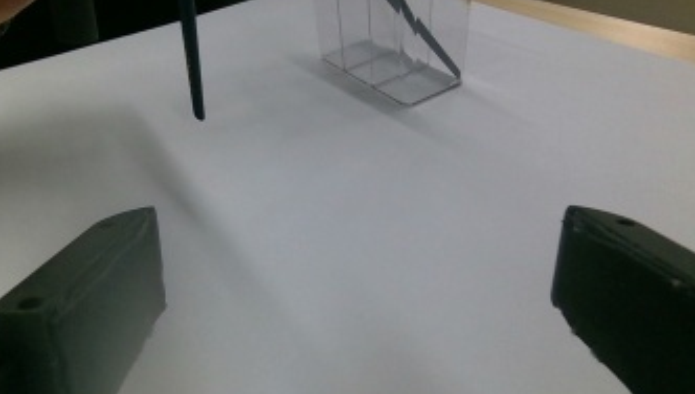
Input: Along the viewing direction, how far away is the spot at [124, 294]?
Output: 6 centimeters
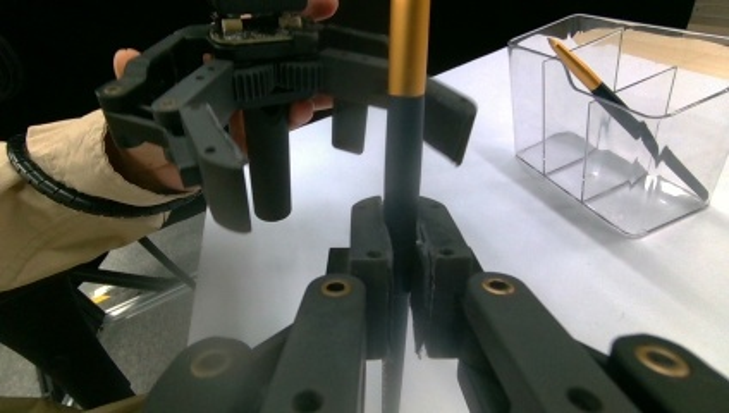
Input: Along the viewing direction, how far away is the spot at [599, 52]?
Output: 25 centimeters
